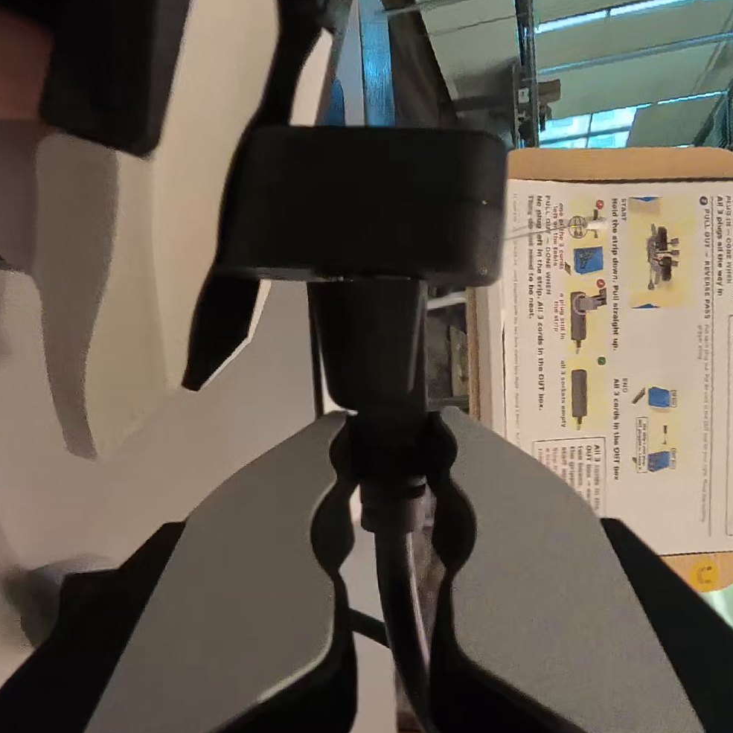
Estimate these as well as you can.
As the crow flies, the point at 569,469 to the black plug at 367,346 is 36.9 centimetres.
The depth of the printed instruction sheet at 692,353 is 44.9 centimetres.
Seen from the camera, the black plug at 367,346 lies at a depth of 11.6 centimetres.
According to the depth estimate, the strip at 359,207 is 10.6 centimetres from the camera.
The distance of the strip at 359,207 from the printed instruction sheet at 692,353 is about 42.6 centimetres.
